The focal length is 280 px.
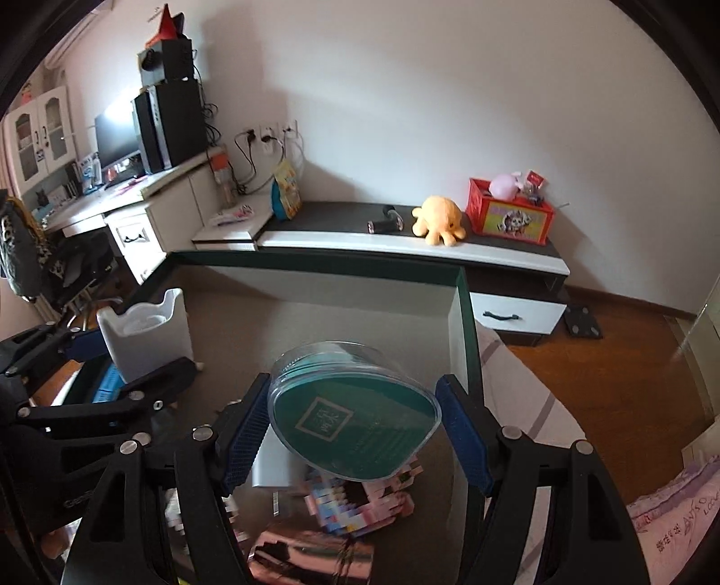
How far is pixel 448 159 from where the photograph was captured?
37.24 inches

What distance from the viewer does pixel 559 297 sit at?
866 mm

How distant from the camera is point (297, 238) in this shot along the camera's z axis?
930mm

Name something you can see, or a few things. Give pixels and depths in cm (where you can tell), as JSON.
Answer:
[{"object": "red crate", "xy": [510, 216], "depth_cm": 85.7}, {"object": "orange plush octopus", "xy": [438, 221], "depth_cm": 85.1}, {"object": "monitor", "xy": [117, 134]}, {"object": "low cabinet", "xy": [405, 243], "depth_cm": 87.6}, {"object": "black roller", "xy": [383, 222], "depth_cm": 91.1}]

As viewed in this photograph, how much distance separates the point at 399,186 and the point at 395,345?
1015 mm

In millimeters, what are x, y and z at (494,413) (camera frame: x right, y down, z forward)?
(96, 72, 164)

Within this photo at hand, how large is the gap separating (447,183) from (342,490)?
45.27 inches

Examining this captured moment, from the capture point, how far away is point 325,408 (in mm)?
85

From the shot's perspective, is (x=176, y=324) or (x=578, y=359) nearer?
(x=176, y=324)

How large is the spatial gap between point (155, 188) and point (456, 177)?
1133mm

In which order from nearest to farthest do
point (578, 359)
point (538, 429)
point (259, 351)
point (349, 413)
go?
point (349, 413), point (538, 429), point (259, 351), point (578, 359)

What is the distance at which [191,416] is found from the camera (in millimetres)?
164

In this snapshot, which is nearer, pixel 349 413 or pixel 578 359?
pixel 349 413

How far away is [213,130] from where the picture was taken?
945mm

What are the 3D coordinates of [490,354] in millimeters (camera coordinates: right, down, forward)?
(109, 37, 201)

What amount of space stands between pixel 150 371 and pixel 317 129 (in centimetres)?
111.4

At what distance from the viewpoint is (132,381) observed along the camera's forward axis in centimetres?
10.3

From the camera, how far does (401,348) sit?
0.210 m
